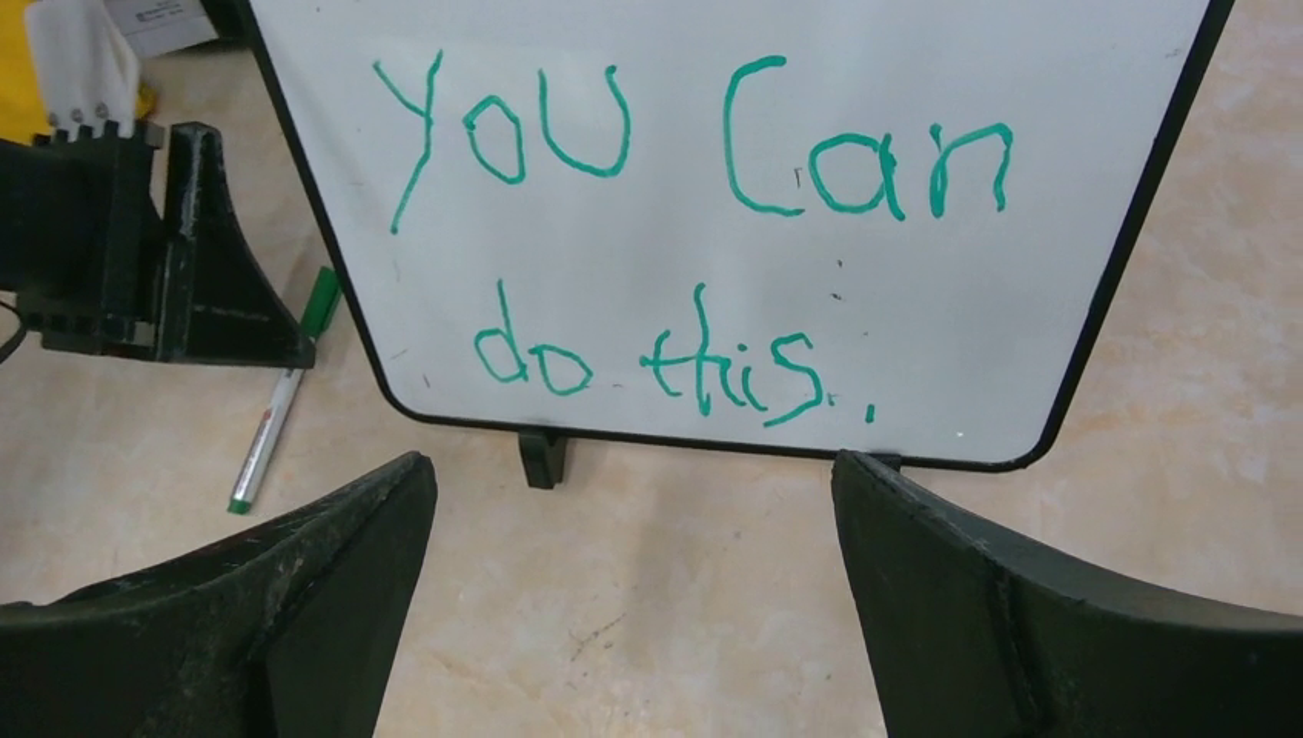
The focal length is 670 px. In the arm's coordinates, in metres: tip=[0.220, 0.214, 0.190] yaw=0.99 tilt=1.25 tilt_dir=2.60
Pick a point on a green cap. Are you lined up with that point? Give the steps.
Green cap: at (323, 300)
Going straight down, the gripper lands at: (690, 555)
Error right in the image ≈ -0.204 m
Error up in the image ≈ 0.142 m
Image right, in the arm's axes = (cos(yaw), sin(yaw)) = (cos(0.99), sin(0.99)) = (0.549, 0.836)
Image up, in the arm's axes = (-sin(yaw), cos(yaw)) = (-0.836, 0.549)
Move = error right · image right + error up · image up = -0.204 · (0.549, 0.836) + 0.142 · (-0.836, 0.549) = (-0.231, -0.093) m
Goal = tip + move = (0.220, 0.214) + (-0.231, -0.093) = (-0.011, 0.121) m
Distance to move = √((-0.231)² + (-0.093)²) = 0.249 m
Lined up (within 0.02 m)? 0.249 ≥ 0.02, so no
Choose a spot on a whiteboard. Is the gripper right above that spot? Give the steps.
Whiteboard: at (716, 223)
Going straight down, the gripper lands at: (690, 555)
Error right in the image ≈ 0.020 m
Error up in the image ≈ 0.101 m
Image right, in the arm's axes = (cos(yaw), sin(yaw)) = (cos(0.99), sin(0.99)) = (0.549, 0.836)
Image up, in the arm's axes = (-sin(yaw), cos(yaw)) = (-0.836, 0.549)
Move = error right · image right + error up · image up = 0.020 · (0.549, 0.836) + 0.101 · (-0.836, 0.549) = (-0.073, 0.072) m
Goal = tip + move = (0.220, 0.214) + (-0.073, 0.072) = (0.147, 0.286) m
Distance to move = √((-0.073)² + 0.072²) = 0.103 m
Lined up (within 0.02 m)? 0.103 ≥ 0.02, so no
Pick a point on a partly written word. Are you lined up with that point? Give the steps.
Partly written word: at (997, 131)
Going straight down, the gripper lands at: (690, 555)
Error right in the image ≈ 0.107 m
Error up in the image ≈ 0.107 m
Image right, in the arm's axes = (cos(yaw), sin(yaw)) = (cos(0.99), sin(0.99)) = (0.549, 0.836)
Image up, in the arm's axes = (-sin(yaw), cos(yaw)) = (-0.836, 0.549)
Move = error right · image right + error up · image up = 0.107 · (0.549, 0.836) + 0.107 · (-0.836, 0.549) = (-0.031, 0.148) m
Goal = tip + move = (0.220, 0.214) + (-0.031, 0.148) = (0.189, 0.362) m
Distance to move = √((-0.031)² + 0.148²) = 0.151 m
Lined up (within 0.02 m)? 0.151 ≥ 0.02, so no
